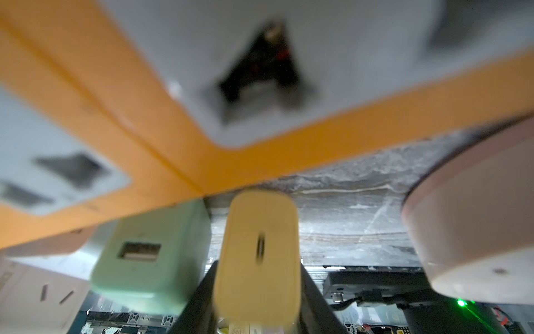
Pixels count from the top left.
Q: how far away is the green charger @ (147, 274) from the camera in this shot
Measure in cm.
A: 5.8
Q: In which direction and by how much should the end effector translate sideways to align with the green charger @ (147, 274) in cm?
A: left: 3.6
